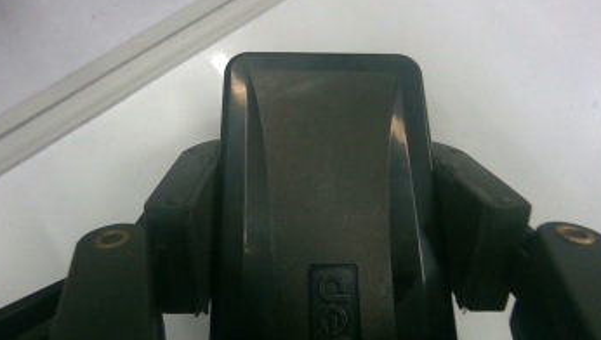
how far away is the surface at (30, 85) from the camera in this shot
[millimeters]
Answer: Roughly 129 mm from the viewpoint.
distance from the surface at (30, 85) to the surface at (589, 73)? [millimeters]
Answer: Approximately 200 mm.
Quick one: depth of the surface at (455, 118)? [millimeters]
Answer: The depth is 131 mm.
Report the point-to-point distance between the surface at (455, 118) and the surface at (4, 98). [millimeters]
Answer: Roughly 155 mm in a straight line.
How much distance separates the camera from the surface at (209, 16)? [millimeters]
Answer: Looks like 142 mm.
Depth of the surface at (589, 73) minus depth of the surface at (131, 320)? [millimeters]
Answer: Approximately 88 mm.
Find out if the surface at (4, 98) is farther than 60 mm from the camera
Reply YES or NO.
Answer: YES
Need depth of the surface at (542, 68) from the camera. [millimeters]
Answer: 139 mm from the camera.
